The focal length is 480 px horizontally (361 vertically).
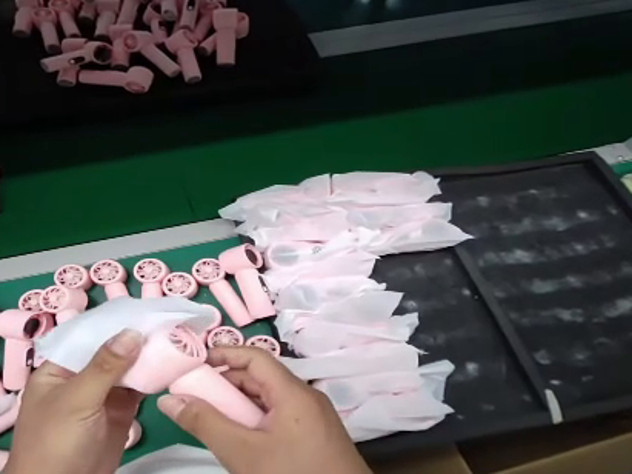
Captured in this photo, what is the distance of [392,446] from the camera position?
1.896 feet

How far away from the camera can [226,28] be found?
77.5 cm

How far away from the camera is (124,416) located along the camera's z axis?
0.301 meters

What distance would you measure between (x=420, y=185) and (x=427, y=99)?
27.7 centimetres

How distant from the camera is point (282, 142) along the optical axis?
30.21 inches

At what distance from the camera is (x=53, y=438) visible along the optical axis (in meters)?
0.237

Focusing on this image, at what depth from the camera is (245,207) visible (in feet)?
2.083

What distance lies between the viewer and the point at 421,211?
686 millimetres

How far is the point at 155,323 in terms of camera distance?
27.6 cm

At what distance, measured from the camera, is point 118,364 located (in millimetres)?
259

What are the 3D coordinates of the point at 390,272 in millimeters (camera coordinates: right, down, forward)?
(94, 62, 689)

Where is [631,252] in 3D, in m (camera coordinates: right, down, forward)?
(0.424, 0.026, 0.779)

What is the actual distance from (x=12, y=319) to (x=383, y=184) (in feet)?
1.723

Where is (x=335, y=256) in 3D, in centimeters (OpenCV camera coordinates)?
(2.1, 3.2, 63.0)
